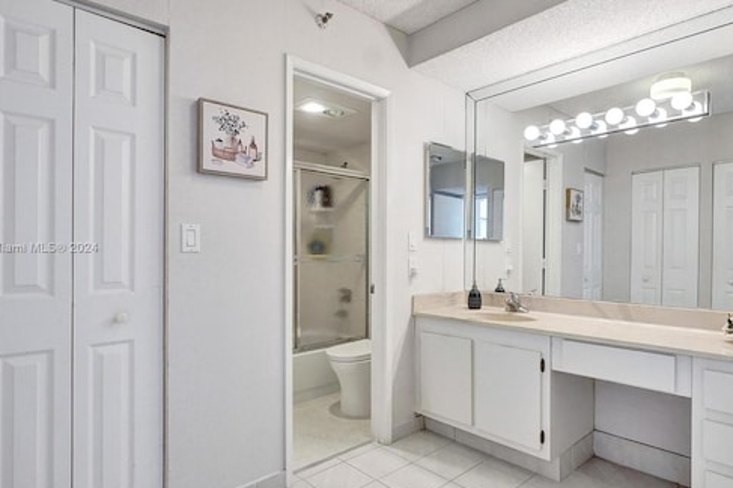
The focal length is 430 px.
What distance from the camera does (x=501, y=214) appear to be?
115 inches

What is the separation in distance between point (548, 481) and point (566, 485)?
8cm

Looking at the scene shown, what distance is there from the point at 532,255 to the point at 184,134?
6.98 feet

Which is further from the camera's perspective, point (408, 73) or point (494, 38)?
point (408, 73)

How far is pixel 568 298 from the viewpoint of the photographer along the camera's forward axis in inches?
98.5

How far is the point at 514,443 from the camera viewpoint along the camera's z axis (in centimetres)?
216

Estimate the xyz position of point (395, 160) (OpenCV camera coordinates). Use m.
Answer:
(0.18, -0.51, 2.60)

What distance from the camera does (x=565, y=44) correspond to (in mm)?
2271

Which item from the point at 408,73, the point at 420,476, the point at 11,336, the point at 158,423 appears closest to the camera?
the point at 11,336

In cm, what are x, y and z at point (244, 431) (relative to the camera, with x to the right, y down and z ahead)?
(-55, 85, 195)

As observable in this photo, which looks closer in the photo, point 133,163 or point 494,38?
point 133,163

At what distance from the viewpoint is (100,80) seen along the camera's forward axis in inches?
65.0

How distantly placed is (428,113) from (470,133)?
0.41m

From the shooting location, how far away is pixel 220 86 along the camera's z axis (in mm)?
1903

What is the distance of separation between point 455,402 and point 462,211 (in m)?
1.29

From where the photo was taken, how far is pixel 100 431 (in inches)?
64.3

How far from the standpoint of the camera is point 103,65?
166 cm

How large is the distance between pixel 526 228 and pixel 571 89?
2.90 ft

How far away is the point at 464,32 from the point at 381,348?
188 centimetres

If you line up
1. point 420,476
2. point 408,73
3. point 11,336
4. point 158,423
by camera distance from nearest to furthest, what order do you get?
point 11,336 → point 158,423 → point 420,476 → point 408,73

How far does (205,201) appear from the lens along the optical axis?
1855 millimetres

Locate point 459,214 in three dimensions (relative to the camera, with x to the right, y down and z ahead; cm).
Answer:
(67, -21, 298)
